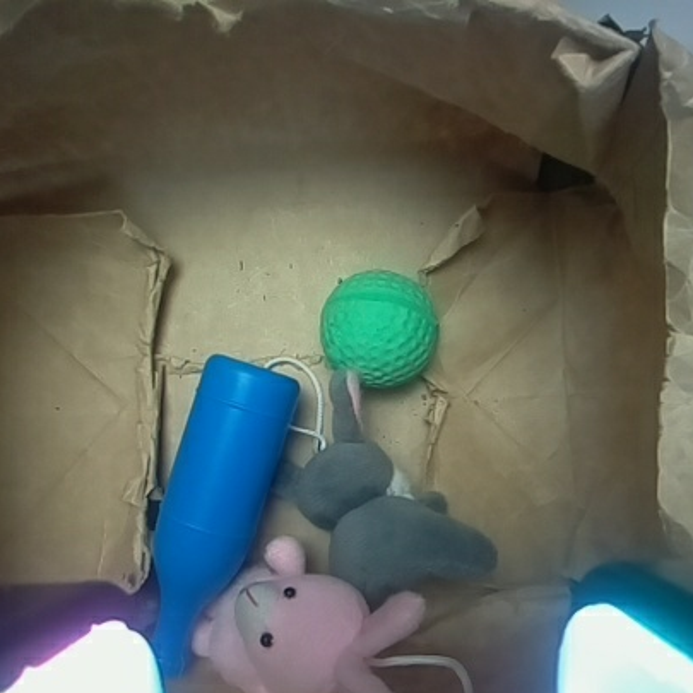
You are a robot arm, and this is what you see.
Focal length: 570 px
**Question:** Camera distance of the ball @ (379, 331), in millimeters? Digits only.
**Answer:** 190

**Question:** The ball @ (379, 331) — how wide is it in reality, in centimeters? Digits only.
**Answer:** 4.1

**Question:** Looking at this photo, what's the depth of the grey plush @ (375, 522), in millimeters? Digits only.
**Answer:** 180

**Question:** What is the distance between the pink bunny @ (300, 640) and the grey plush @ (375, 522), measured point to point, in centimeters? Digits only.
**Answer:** 4.2

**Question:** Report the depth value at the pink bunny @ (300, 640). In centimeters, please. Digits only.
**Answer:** 16.6

